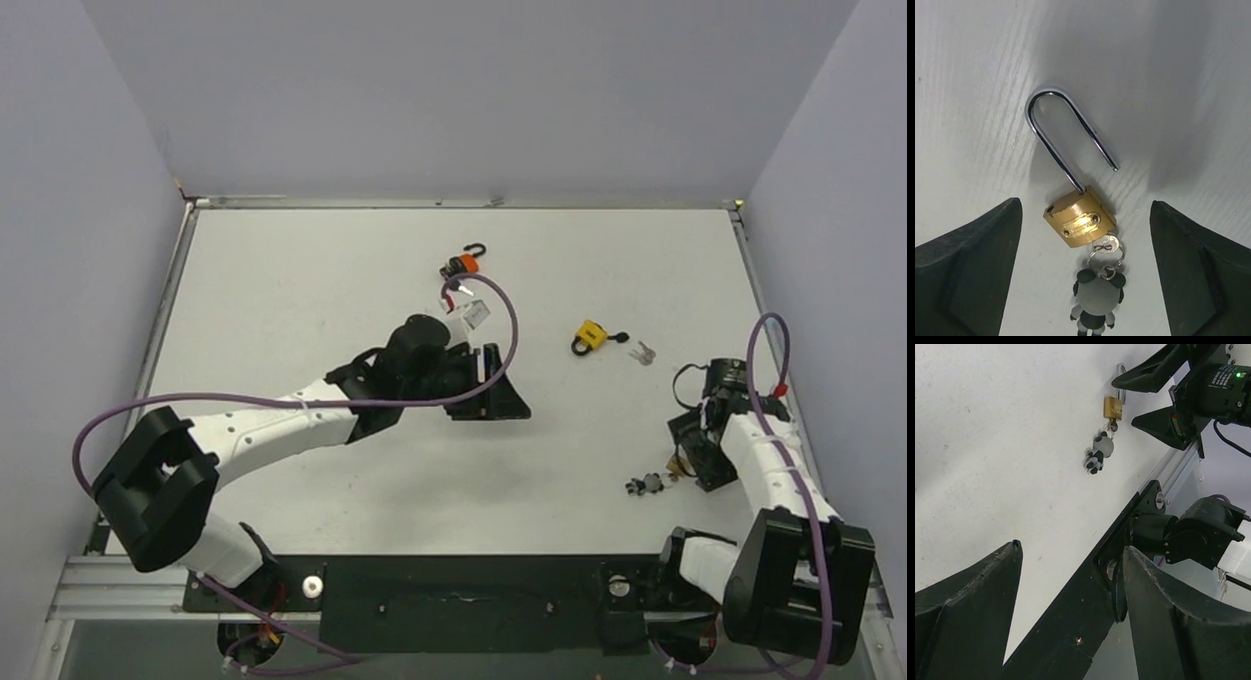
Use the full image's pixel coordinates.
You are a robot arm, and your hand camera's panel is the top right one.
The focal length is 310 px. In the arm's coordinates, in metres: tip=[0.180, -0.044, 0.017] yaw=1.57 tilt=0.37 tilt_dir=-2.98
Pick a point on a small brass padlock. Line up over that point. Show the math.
Small brass padlock: at (1080, 219)
Spot straight below the gripper: (1085, 199)
Gap right in the image ≈ -0.003 m
Gap up in the image ≈ -0.010 m
Image right, in the arm's axes = (cos(yaw), sin(yaw)) = (cos(1.57), sin(1.57)) = (0.001, 1.000)
Image up, in the arm's axes = (-sin(yaw), cos(yaw)) = (-1.000, 0.001)
Move = gap right × image right + gap up × image up = -0.003 × (0.001, 1.000) + (-0.010) × (-1.000, 0.001) = (0.010, -0.003) m
New position = tip + move = (0.180, -0.044) + (0.010, -0.003) = (0.190, -0.047) m
Distance to move = √(0.010² + (-0.003)²) = 0.010 m
Lined up before the move (within 0.02 m)? 0.010 < 0.02, so yes
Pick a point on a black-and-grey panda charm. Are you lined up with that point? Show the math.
Black-and-grey panda charm: at (1096, 301)
Spot straight below the gripper: (1085, 199)
Gap right in the image ≈ 0.007 m
Gap up in the image ≈ -0.072 m
Image right, in the arm's axes = (cos(yaw), sin(yaw)) = (cos(1.57), sin(1.57)) = (0.001, 1.000)
Image up, in the arm's axes = (-sin(yaw), cos(yaw)) = (-1.000, 0.001)
Move = gap right × image right + gap up × image up = 0.007 × (0.001, 1.000) + (-0.072) × (-1.000, 0.001) = (0.072, 0.007) m
New position = tip + move = (0.180, -0.044) + (0.072, 0.007) = (0.252, -0.037) m
Distance to move = √(0.072² + 0.007²) = 0.072 m
Lined up (within 0.02 m)? 0.072 ≥ 0.02, so no
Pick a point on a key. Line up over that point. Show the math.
Key: at (1105, 246)
Spot straight below the gripper: (1085, 199)
Gap right in the image ≈ 0.011 m
Gap up in the image ≈ -0.039 m
Image right, in the arm's axes = (cos(yaw), sin(yaw)) = (cos(1.57), sin(1.57)) = (0.001, 1.000)
Image up, in the arm's axes = (-sin(yaw), cos(yaw)) = (-1.000, 0.001)
Move = gap right × image right + gap up × image up = 0.011 × (0.001, 1.000) + (-0.039) × (-1.000, 0.001) = (0.039, 0.011) m
New position = tip + move = (0.180, -0.044) + (0.039, 0.011) = (0.219, -0.033) m
Distance to move = √(0.039² + 0.011²) = 0.041 m
Lined up before the move (within 0.02 m)? 0.041 ≥ 0.02, so no
